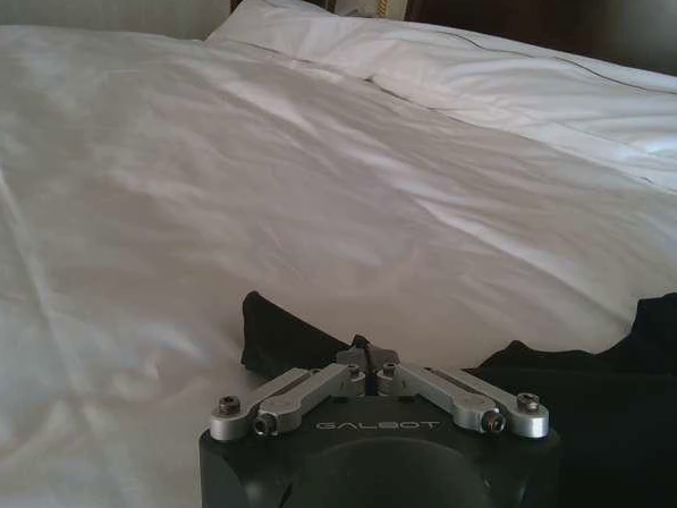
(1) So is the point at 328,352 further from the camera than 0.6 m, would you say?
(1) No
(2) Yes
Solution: 1
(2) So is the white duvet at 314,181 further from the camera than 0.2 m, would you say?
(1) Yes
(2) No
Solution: 1
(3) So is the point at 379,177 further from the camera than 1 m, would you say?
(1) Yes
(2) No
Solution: 2
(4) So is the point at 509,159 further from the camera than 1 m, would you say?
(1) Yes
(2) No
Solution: 2
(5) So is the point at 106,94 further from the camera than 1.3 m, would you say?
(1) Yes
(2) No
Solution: 2
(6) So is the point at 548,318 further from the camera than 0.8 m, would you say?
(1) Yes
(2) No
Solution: 2
